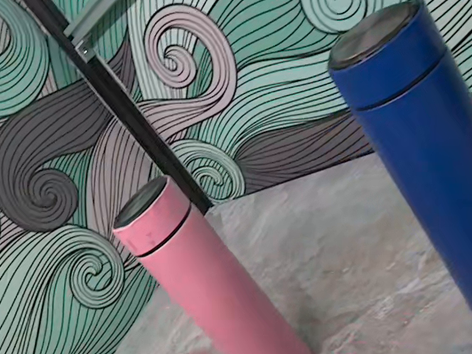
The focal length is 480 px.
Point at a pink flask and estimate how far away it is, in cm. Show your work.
Position in the image: (163, 229)
Endpoints: (185, 311), (239, 264)
Size in the image = √((239 - 185)² + (311 - 264)²) = 72 px
Physical size ≈ 6.0 cm
Distance = focal length · physical size / size in the image = 480 · 6.0 / 72 = 40.0 cm
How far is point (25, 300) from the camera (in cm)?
78.1
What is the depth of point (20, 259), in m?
0.782
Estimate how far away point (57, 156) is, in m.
0.842
